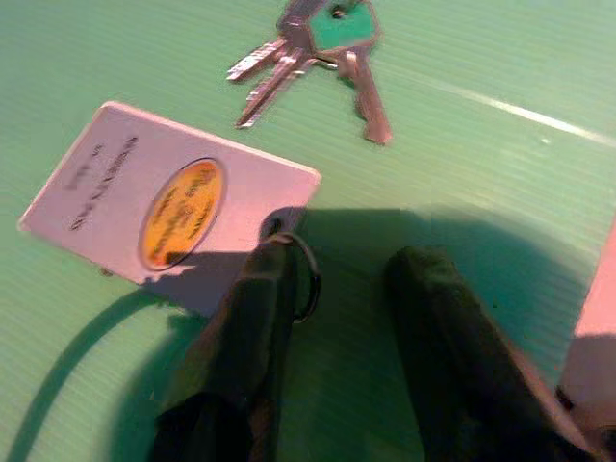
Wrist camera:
Let's figure out how wide the white card is. (in centimetres) Tell me briefly.
=> It measures about 5.0 centimeters.
Estimate the camera's range to the white card. (in centimetres) Tell me briefly.
=> Its depth is about 11.8 centimeters.
What is the Euclidean distance between the keys and the white card? (in centimetres) Tell me briefly.
=> 6.7 centimeters
What's the range from the camera to the keys? (in centimetres) Tell me briefly.
=> It's roughly 11.9 centimeters from the lens.
